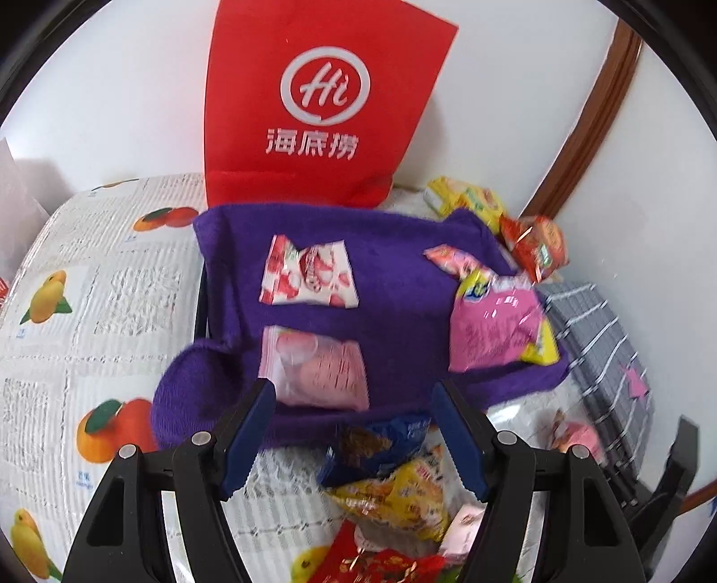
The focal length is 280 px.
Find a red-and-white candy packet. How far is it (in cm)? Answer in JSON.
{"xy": [314, 274], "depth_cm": 22.7}
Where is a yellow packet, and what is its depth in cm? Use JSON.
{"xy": [407, 501], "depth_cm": 10.2}
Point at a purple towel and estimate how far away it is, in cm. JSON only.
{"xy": [399, 320], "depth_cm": 24.0}
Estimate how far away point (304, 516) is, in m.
0.129
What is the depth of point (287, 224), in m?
0.253
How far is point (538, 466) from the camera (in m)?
0.060
